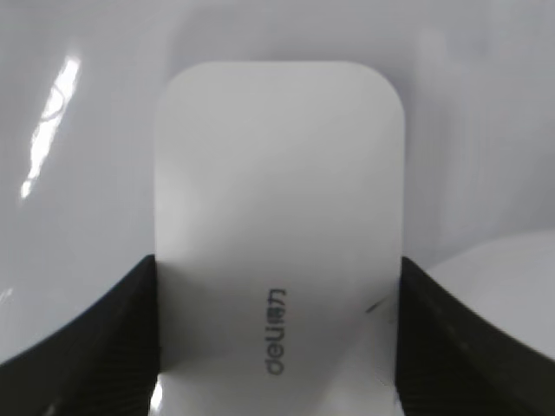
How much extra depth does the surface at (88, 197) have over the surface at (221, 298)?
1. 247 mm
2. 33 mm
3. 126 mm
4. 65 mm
2. 33 mm

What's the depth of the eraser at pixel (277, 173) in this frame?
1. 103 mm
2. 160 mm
1. 103 mm

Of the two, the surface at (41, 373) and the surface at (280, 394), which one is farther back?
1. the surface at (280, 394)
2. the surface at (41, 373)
1. the surface at (280, 394)

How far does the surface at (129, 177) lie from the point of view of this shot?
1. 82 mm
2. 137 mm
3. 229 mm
2. 137 mm

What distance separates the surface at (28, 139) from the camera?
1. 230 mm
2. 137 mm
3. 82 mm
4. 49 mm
2. 137 mm

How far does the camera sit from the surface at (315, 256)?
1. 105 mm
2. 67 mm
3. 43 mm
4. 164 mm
1. 105 mm

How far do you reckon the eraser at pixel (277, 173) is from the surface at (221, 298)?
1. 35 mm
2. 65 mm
1. 35 mm

